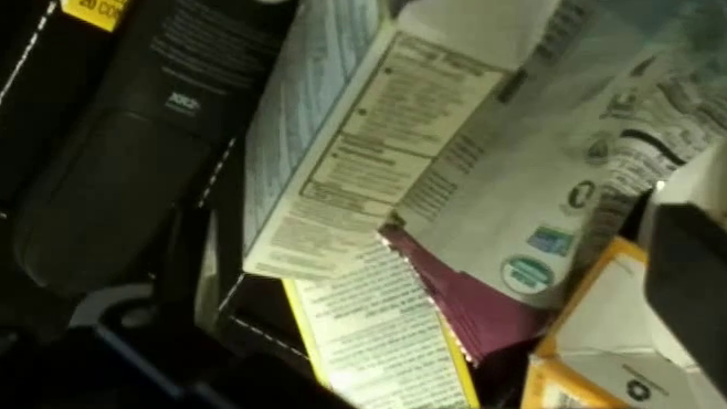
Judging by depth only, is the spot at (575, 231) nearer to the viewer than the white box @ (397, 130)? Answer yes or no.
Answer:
No.
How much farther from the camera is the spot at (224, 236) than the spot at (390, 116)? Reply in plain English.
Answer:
Estimated 10.4 cm.
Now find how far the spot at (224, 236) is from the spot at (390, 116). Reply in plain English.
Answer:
It's about 11.9 cm.
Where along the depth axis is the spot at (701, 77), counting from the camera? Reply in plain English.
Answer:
18.9 cm.
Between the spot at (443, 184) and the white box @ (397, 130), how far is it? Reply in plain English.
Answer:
They're about 4.1 cm apart.
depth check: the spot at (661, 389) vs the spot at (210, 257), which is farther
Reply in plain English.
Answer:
It would be the spot at (661, 389).
